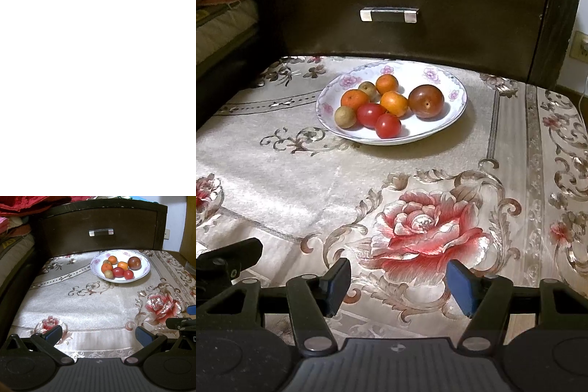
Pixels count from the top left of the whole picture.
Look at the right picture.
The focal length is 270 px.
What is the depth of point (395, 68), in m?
0.356
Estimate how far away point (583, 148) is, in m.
0.280
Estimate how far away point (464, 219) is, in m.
0.233
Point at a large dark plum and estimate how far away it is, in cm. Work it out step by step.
Location: (426, 96)
Endpoints: (407, 102), (444, 102)
Size in pixels = 444 − 407 = 37 px
Physical size ≈ 4.2 cm
Depth = focal length × physical size ÷ size in pixels = 270 × 4.2 ÷ 37 = 30.6 cm
